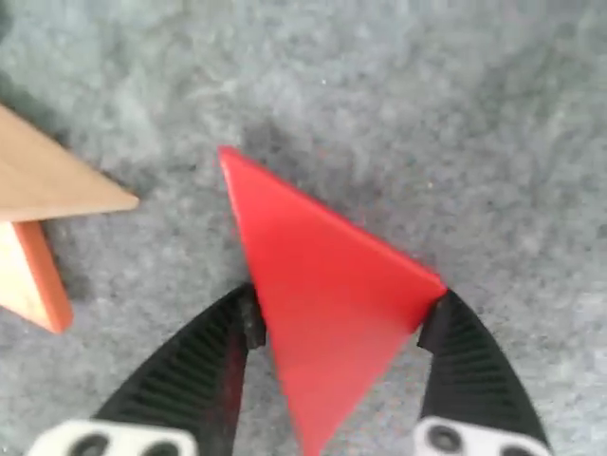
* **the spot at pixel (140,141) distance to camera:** 10.1 cm
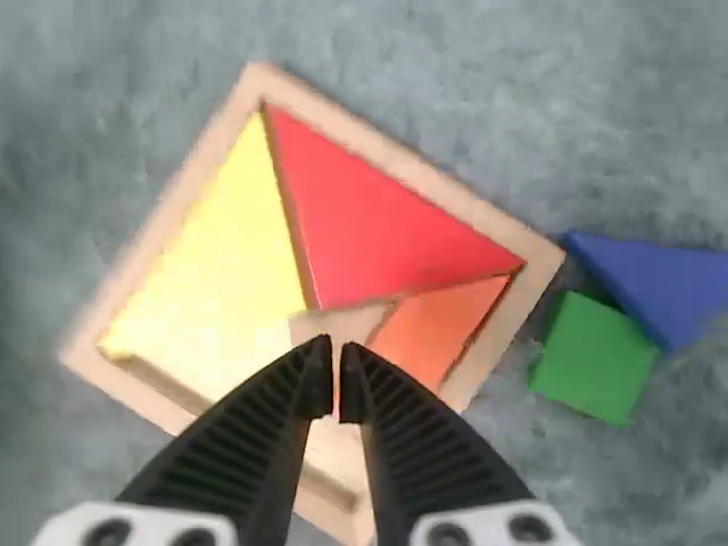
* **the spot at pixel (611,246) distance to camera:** 16.9 cm
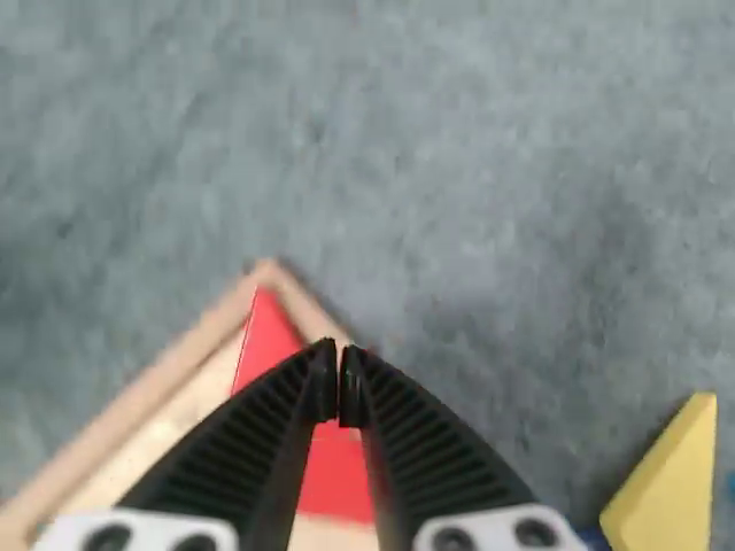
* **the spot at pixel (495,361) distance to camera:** 19.6 cm
